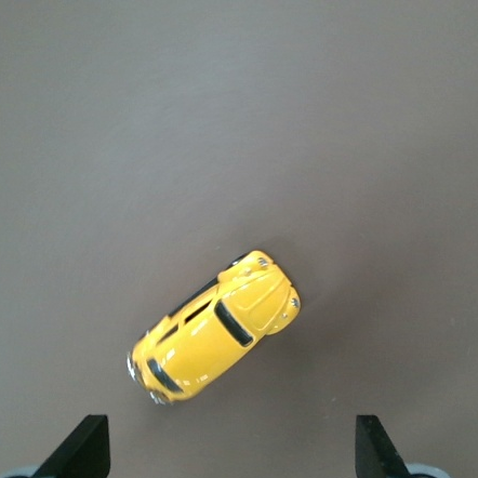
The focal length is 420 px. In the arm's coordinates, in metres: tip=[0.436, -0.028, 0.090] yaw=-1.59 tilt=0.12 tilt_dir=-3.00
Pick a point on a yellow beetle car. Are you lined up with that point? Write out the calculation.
Yellow beetle car: at (248, 303)
Where the gripper would land: (238, 351)
Gap right in the image ≈ 0.006 m
Gap up in the image ≈ 0.026 m
Image right, in the arm's axes = (cos(yaw), sin(yaw)) = (cos(-1.59), sin(-1.59)) = (-0.019, -1.000)
Image up, in the arm's axes = (-sin(yaw), cos(yaw)) = (1.000, -0.019)
Move = gap right × image right + gap up × image up = 0.006 × (-0.019, -1.000) + 0.026 × (1.000, -0.019) = (0.026, -0.006) m
Goal = tip + move = (0.436, -0.028) + (0.026, -0.006) = (0.462, -0.034) m
Length of the move = √(0.026² + (-0.006)²) = 0.027 m
Lined up (within 0.02 m)? 0.027 ≥ 0.02, so no
